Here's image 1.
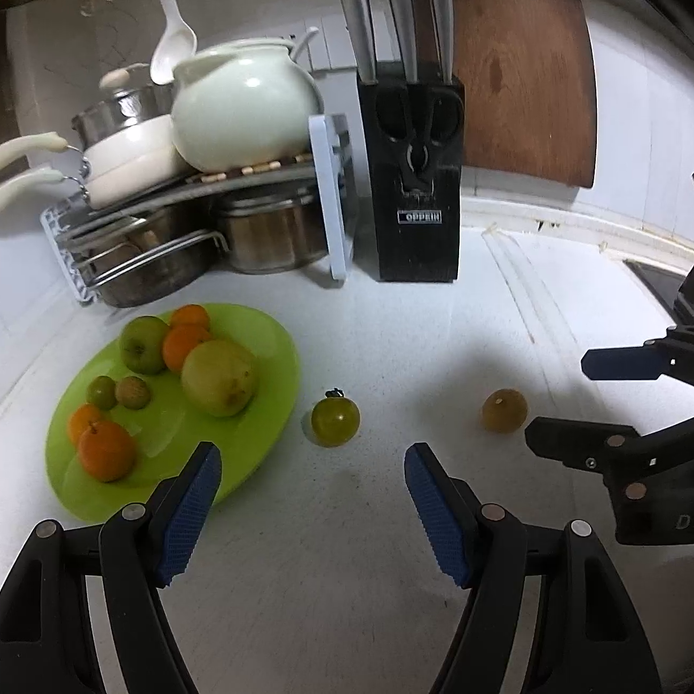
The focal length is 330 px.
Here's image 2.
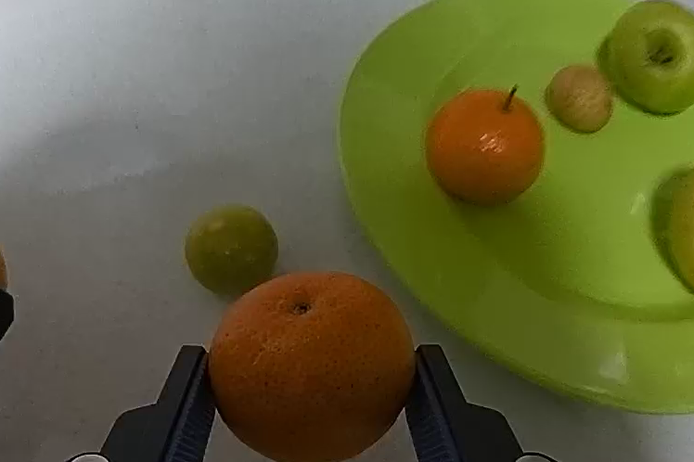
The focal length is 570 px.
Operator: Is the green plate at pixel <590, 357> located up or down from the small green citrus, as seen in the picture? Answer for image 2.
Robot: down
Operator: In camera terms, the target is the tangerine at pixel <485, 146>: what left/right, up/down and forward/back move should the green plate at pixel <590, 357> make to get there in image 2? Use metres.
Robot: left by 0.025, up by 0.062 and forward by 0.029
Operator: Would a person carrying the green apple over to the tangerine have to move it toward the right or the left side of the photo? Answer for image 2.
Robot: left
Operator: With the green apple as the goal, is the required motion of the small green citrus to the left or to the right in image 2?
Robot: right
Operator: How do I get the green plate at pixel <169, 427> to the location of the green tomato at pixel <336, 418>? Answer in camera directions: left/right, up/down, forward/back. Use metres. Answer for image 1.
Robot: right by 0.114, up by 0.015 and back by 0.033
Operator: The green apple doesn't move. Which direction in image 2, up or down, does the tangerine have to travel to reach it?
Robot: up
